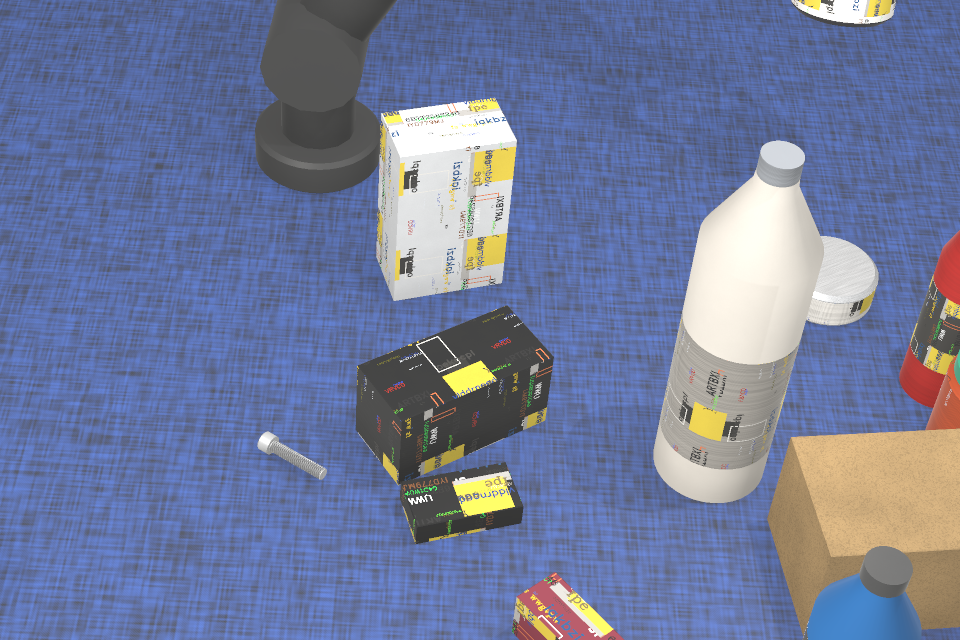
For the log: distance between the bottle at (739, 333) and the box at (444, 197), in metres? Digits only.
0.31
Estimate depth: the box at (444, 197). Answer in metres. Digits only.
1.41
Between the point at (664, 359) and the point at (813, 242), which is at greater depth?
point at (664, 359)
